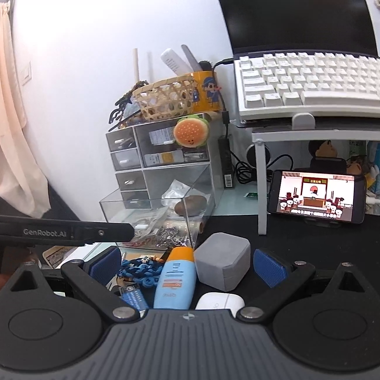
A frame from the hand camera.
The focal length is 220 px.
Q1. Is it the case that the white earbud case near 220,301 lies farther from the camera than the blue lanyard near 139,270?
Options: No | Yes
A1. No

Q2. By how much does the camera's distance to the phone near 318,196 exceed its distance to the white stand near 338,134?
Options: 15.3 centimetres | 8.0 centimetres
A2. 8.0 centimetres

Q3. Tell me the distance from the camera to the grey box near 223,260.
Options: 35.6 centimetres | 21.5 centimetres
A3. 21.5 centimetres

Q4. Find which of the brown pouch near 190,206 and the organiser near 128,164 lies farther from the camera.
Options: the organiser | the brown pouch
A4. the organiser

